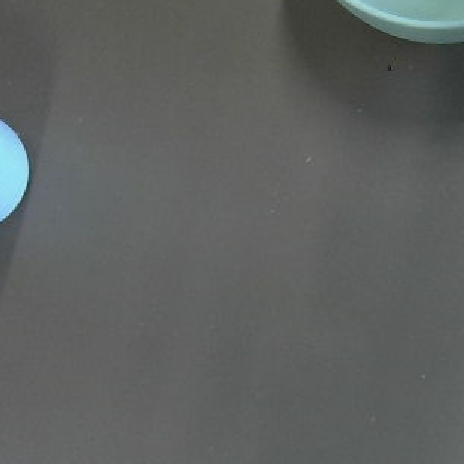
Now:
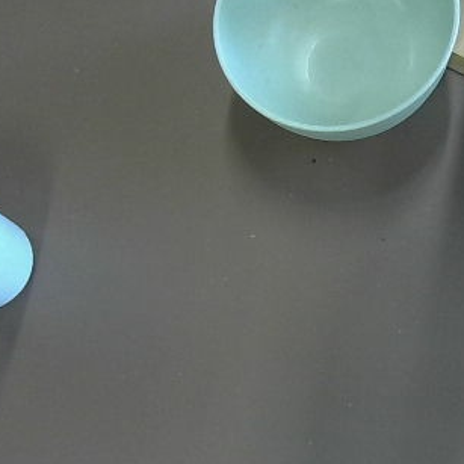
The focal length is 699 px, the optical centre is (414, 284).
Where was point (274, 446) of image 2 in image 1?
[328, 422]
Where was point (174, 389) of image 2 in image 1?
[206, 344]
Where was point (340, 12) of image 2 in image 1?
out of view
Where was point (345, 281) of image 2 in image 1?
[423, 224]
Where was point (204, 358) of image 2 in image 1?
[244, 309]
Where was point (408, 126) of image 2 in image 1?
out of view
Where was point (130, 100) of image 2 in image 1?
out of view
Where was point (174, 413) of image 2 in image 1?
[205, 374]
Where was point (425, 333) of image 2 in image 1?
out of view
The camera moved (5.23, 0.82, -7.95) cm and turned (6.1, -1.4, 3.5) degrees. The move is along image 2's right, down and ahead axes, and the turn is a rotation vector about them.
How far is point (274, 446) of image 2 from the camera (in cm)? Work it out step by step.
Same point in image 1: (328, 422)
Lens distortion: small
Corrected for the turn = (328, 422) rotated by (-6.1, 1.4, -3.5) degrees = (354, 505)
Disparity in x = 354 − 274 = 80 px
Pixels from centre = 354 − 414 = -60 px
Depth = (focal length × move right − pixels from centre × move ahead) ÷ disparity = (699 × 5.23 − (-60) × (-7.95)) ÷ 80 = (3655.77 − 477) ÷ 80 = 3178.77 ÷ 80 = 39.7 cm
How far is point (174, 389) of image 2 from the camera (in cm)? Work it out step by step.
Same point in image 1: (206, 344)
Lens distortion: small
Corrected for the turn = (206, 344) rotated by (-6.1, 1.4, -3.5) degrees = (228, 432)
Disparity in x = 228 − 174 = 54 px
Pixels from centre = 228 − 414 = -186 px
Depth = (focal length × move right − pixels from centre × move ahead) ÷ disparity = (699 × 5.23 − (-186) × (-7.95)) ÷ 54 = (3655.77 − 1478.7) ÷ 54 = 2177.07 ÷ 54 = 40.3 cm
